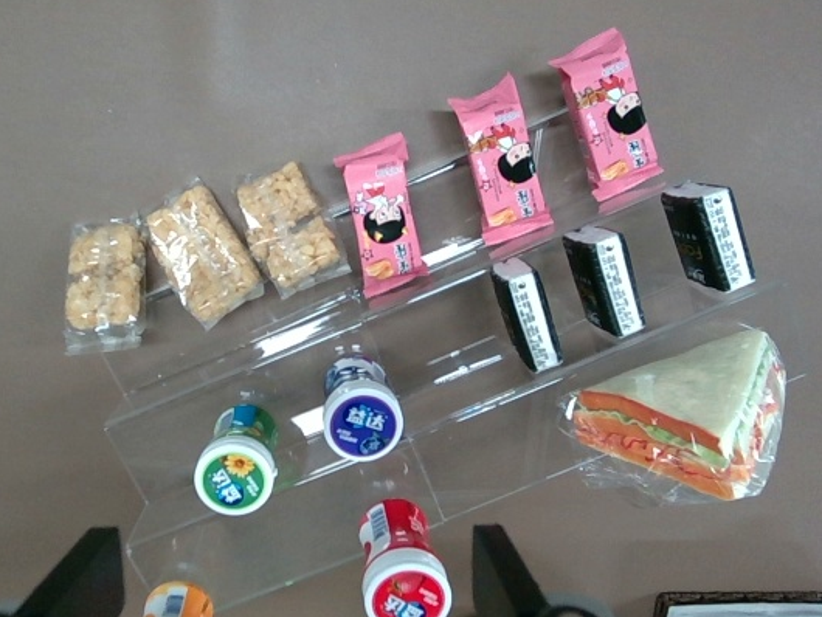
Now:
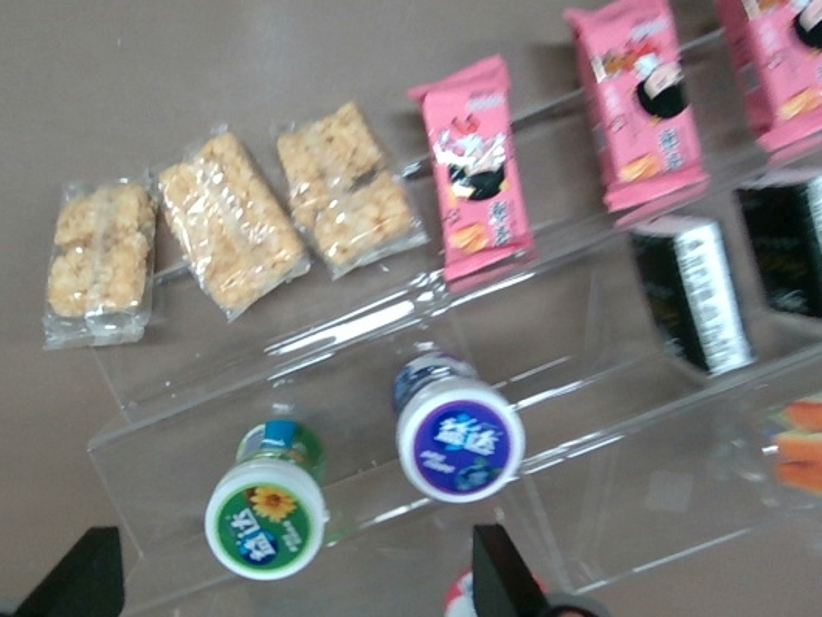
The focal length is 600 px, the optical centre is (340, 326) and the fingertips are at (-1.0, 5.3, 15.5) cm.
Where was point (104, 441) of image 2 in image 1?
[115, 422]
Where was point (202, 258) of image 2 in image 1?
[183, 283]
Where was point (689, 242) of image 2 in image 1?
[518, 284]
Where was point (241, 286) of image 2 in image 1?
[213, 305]
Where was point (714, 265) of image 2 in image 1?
[534, 300]
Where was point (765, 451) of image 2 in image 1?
[570, 422]
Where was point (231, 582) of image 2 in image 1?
[213, 517]
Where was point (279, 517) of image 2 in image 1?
[244, 474]
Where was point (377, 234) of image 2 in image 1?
[313, 267]
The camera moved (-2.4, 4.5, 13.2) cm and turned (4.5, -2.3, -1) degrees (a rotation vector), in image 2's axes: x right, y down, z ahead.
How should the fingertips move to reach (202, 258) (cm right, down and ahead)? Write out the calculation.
In image 1: (183, 283)
Lens distortion: small
Without the rotation = (183, 283) rotated by (-4.5, 2.3, 1) degrees = (209, 328)
Disparity in y = 328 - 258 = 70 px
Pixels from centre = 328 - 326 = 2 px
Depth = (focal length * move down - pixels from centre * move ahead) / disparity = (600 * 4.5 - 2 * 13.2) / 70 = (2700 - 26.4) / 70 = 2673.6 / 70 = 38.2 cm
Right of the camera = (x - centre x) * depth / focal length = (202 - 340) * 38.2 / 600 = -8.8 cm
Down from the camera = (y - centre y) * depth / focal length = (258 - 326) * 38.2 / 600 = -4.3 cm
Offset = (right, down, depth) - fingertips = (-8.8, -4.3, 38.2) - (-1.0, 5.3, 15.5) = (-7.8, -9.6, 22.7) cm
Between the fingers? no
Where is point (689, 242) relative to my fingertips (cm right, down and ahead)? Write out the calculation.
In image 1: (518, 284)
Lens distortion: small
Without the rotation = (518, 284) rotated by (-4.5, 2.3, 1) degrees = (544, 334)
Disparity in x = 544 - 689 = -145 px
Pixels from centre = 544 - 340 = 204 px
Depth = (focal length * move right - pixels from centre * move ahead) / disparity = (600 * (-2.4) - 204 * 13.2) / (-145) = (-1440 - 2692.8) / (-145) = -4132.8 / (-145) = 28.5 cm
Right of the camera ~ 16.8 cm
Down from the camera ~ -4.0 cm
Offset = (right, down, depth) - fingertips = (16.8, -4.0, 28.5) - (-1.0, 5.3, 15.5) = (17.8, -9.3, 13.0) cm
Between the fingers? no
